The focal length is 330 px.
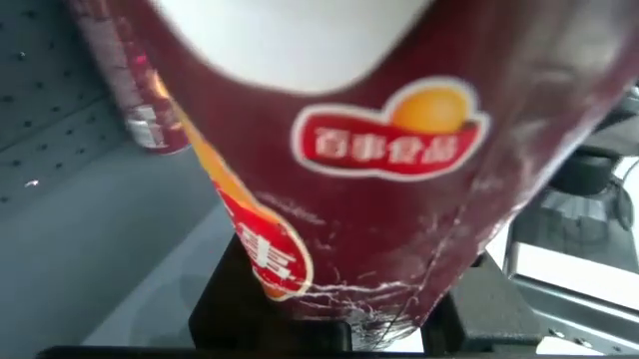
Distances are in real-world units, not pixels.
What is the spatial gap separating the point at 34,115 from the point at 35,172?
53 millimetres

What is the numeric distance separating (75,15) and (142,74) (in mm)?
67

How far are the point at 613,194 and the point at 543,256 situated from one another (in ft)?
0.496

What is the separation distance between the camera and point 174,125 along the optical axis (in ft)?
1.084

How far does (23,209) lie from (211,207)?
16.5cm

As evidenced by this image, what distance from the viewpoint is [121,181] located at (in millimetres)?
323

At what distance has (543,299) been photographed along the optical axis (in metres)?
0.356

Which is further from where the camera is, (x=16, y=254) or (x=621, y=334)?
(x=621, y=334)

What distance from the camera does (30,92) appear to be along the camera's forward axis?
27.3 centimetres

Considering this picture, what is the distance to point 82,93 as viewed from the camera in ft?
1.017

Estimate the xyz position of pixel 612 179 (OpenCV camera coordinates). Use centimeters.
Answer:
(38.3, -0.6, 42.4)

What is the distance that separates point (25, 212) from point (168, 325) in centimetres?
18.2

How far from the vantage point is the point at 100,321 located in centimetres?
23.0

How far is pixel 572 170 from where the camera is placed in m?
0.418

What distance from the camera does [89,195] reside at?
0.308m

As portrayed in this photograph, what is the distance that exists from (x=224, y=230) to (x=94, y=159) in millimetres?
175

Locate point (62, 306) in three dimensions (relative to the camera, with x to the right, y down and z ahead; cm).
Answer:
(-18.6, 8.9, 23.5)

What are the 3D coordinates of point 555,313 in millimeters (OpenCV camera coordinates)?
(257, 142, 353)

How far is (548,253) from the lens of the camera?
380 millimetres

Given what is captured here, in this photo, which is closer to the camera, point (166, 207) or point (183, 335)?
point (183, 335)

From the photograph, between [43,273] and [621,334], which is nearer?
[43,273]
